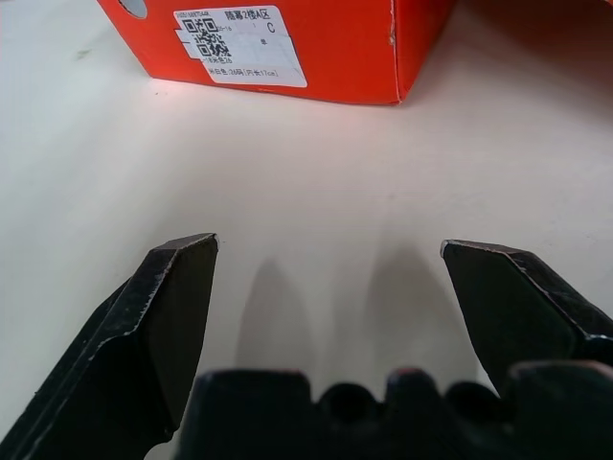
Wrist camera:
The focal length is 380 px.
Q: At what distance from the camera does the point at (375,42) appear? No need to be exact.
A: ~12 cm
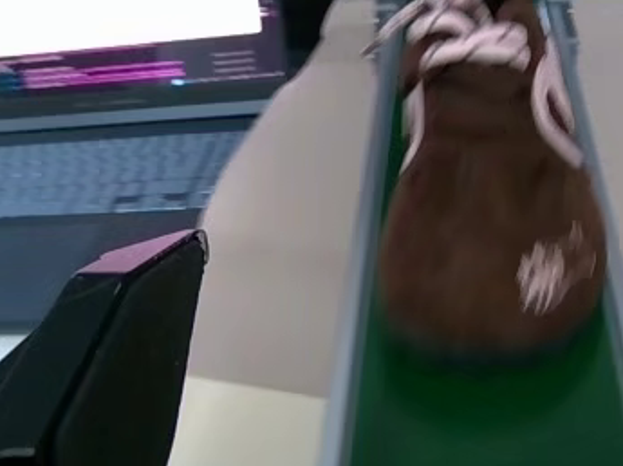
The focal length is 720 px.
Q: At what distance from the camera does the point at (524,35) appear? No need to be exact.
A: ~21 cm
